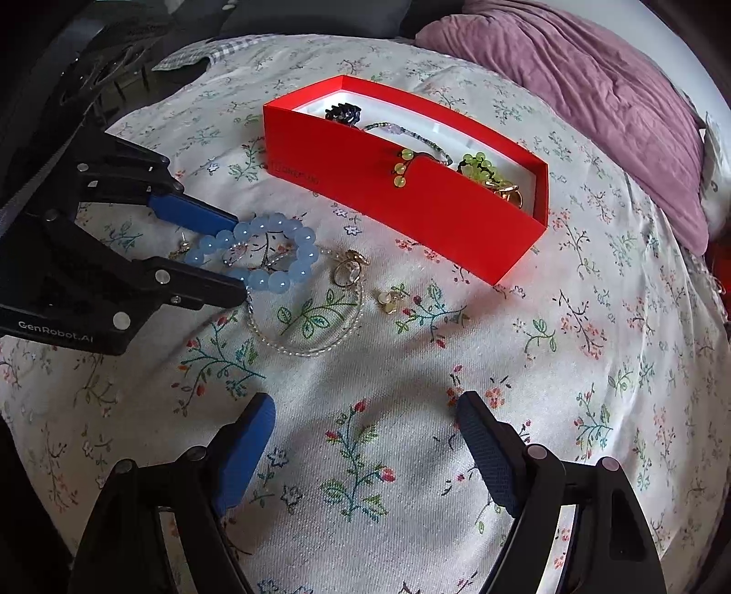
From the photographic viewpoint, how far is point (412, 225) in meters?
0.156

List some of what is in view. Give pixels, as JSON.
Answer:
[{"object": "purple pillow", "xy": [594, 92]}]

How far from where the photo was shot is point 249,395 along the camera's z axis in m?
0.115

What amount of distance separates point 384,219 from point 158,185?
135 mm

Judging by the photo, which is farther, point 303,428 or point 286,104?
point 286,104

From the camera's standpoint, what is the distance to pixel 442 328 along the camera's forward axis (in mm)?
137

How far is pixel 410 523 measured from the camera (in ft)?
0.307

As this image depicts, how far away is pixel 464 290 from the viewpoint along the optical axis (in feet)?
0.506

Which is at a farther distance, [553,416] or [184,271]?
[553,416]

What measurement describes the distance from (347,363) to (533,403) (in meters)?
0.098

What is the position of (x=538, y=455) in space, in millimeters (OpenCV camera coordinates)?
(51, 40, 66)

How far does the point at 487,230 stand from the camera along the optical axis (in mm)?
132

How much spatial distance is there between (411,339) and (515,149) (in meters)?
0.159

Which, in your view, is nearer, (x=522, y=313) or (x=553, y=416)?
(x=553, y=416)

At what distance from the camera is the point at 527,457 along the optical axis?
6.7 centimetres

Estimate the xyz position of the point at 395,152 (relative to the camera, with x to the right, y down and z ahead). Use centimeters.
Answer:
(1.4, -8.4, 12.1)

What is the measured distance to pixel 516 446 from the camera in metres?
0.073
